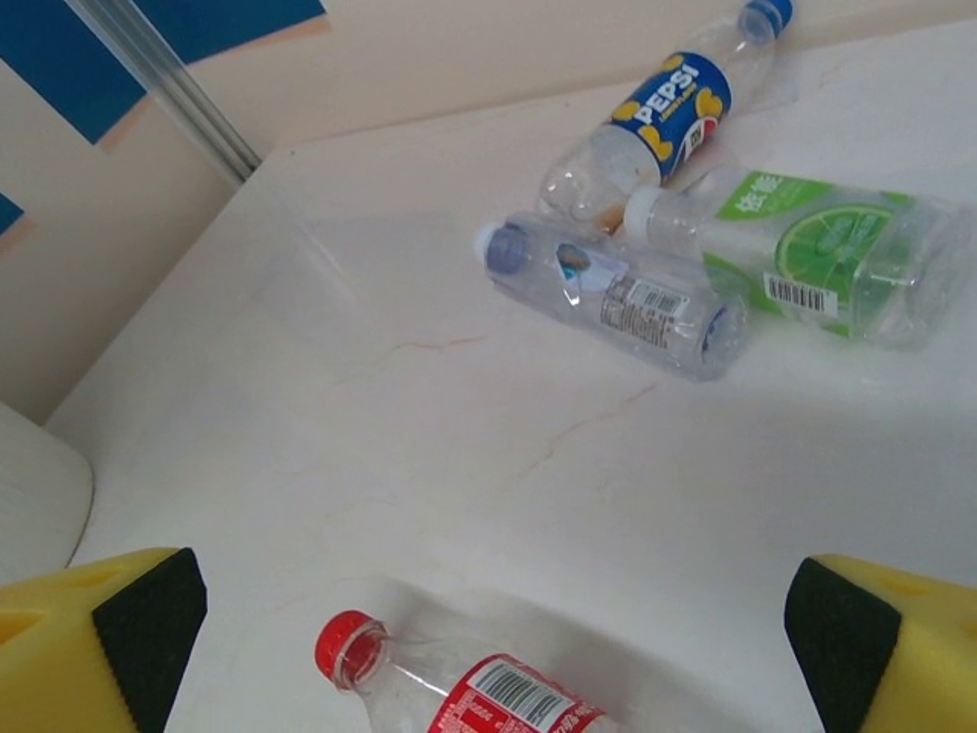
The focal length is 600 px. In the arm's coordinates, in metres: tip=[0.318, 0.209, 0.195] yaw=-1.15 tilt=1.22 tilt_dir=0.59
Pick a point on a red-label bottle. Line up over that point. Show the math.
Red-label bottle: pixel (457, 695)
Where the gripper would land: below the image
Error right in the image ≈ -0.068 m
Error up in the image ≈ 0.014 m
Image right, in the arm's axes = (cos(yaw), sin(yaw)) = (cos(-1.15), sin(-1.15)) = (0.408, -0.913)
Image up, in the arm's axes = (-sin(yaw), cos(yaw)) = (0.913, 0.408)
Move = error right · image right + error up · image up = -0.068 · (0.408, -0.913) + 0.014 · (0.913, 0.408) = (-0.015, 0.068) m
New position = tip + move = (0.318, 0.209) + (-0.015, 0.068) = (0.303, 0.277) m
Length of the move = √((-0.015)² + 0.068²) = 0.070 m
Already lined up (within 0.02 m)? 0.070 ≥ 0.02, so no
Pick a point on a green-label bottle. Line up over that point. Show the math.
Green-label bottle: pixel (809, 252)
Where the gripper would land: below the image
Error right in the image ≈ 0.098 m
Error up in the image ≈ 0.175 m
Image right, in the arm's axes = (cos(yaw), sin(yaw)) = (cos(-1.15), sin(-1.15)) = (0.408, -0.913)
Image up, in the arm's axes = (-sin(yaw), cos(yaw)) = (0.913, 0.408)
Move = error right · image right + error up · image up = 0.098 · (0.408, -0.913) + 0.175 · (0.913, 0.408) = (0.200, -0.018) m
New position = tip + move = (0.318, 0.209) + (0.200, -0.018) = (0.518, 0.191) m
Length of the move = √(0.200² + (-0.018)²) = 0.201 m
Already lined up (within 0.02 m)? 0.201 ≥ 0.02, so no
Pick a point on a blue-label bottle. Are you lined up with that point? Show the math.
Blue-label bottle: pixel (658, 124)
Where the gripper would land: below the image
Error right in the image ≈ 0.058 m
Error up in the image ≈ 0.320 m
Image right, in the arm's axes = (cos(yaw), sin(yaw)) = (cos(-1.15), sin(-1.15)) = (0.408, -0.913)
Image up, in the arm's axes = (-sin(yaw), cos(yaw)) = (0.913, 0.408)
Move = error right · image right + error up · image up = 0.058 · (0.408, -0.913) + 0.320 · (0.913, 0.408) = (0.316, 0.078) m
New position = tip + move = (0.318, 0.209) + (0.316, 0.078) = (0.634, 0.287) m
Length of the move = √(0.316² + 0.078²) = 0.325 m
Lined up (within 0.02 m)? 0.325 ≥ 0.02, so no
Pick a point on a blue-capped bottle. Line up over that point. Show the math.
Blue-capped bottle: pixel (620, 298)
Where the gripper would land: below the image
Error right in the image ≈ 0.013 m
Error up in the image ≈ 0.187 m
Image right, in the arm's axes = (cos(yaw), sin(yaw)) = (cos(-1.15), sin(-1.15)) = (0.408, -0.913)
Image up, in the arm's axes = (-sin(yaw), cos(yaw)) = (0.913, 0.408)
Move = error right · image right + error up · image up = 0.013 · (0.408, -0.913) + 0.187 · (0.913, 0.408) = (0.176, 0.064) m
New position = tip + move = (0.318, 0.209) + (0.176, 0.064) = (0.494, 0.273) m
Length of the move = √(0.176² + 0.064²) = 0.187 m
Already lined up (within 0.02 m)? 0.187 ≥ 0.02, so no
